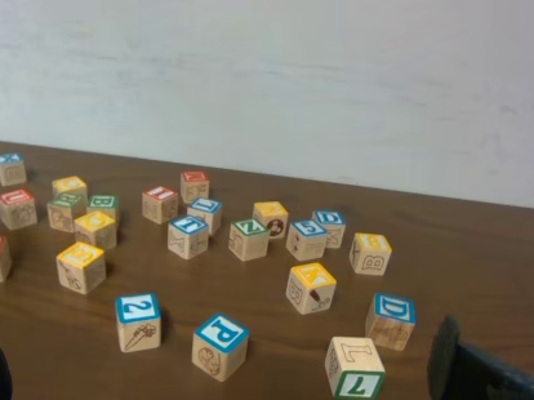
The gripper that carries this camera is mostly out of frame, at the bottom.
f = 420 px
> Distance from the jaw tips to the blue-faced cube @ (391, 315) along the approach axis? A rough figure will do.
20 centimetres
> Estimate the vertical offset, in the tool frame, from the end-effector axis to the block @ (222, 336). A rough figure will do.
down: 12 centimetres
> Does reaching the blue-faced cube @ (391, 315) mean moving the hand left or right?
right
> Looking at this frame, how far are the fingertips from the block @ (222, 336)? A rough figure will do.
20 centimetres
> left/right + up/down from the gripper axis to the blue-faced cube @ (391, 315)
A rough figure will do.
right: 14 centimetres, down: 12 centimetres
